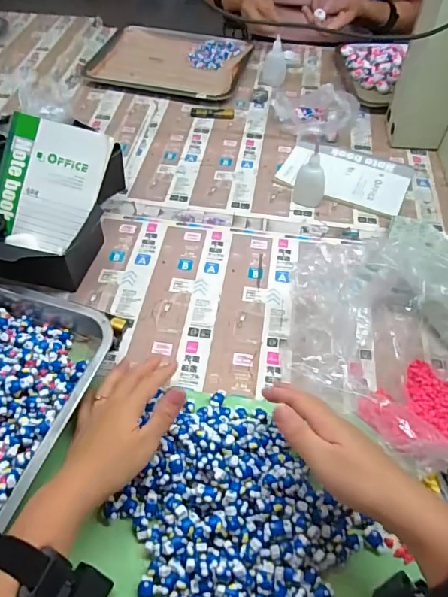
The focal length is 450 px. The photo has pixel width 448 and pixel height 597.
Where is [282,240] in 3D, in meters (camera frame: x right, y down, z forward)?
(0.083, -0.082, 0.645)

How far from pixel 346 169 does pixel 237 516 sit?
56.6 cm

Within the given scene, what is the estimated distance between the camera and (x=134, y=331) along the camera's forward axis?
0.545m

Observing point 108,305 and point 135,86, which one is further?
point 135,86

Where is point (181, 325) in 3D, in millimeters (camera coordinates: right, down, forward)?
(-52, 33, 550)

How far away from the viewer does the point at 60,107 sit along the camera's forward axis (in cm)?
66.5

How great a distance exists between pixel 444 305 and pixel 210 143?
1.582 feet

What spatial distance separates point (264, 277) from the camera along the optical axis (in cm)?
59.9

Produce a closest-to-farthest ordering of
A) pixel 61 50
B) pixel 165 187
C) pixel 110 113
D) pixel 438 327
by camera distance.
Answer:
pixel 438 327
pixel 165 187
pixel 110 113
pixel 61 50

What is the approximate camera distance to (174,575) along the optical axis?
1.221 ft

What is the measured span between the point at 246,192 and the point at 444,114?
0.349 m

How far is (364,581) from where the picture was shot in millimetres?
386

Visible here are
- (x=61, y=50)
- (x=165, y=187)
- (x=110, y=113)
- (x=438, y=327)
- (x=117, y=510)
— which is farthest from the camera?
(x=61, y=50)

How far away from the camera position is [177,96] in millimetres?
882

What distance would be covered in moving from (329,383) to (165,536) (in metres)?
0.204

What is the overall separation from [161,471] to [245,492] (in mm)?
78

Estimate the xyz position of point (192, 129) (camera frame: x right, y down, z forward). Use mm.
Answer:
(-58, -305, 814)

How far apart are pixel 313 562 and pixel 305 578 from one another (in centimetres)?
1.3

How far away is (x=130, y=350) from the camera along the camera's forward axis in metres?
0.522

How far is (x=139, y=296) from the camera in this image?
0.577m

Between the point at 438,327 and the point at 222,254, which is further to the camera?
the point at 222,254

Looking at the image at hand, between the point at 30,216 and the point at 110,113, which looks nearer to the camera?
the point at 30,216

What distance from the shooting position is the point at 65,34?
99.8cm
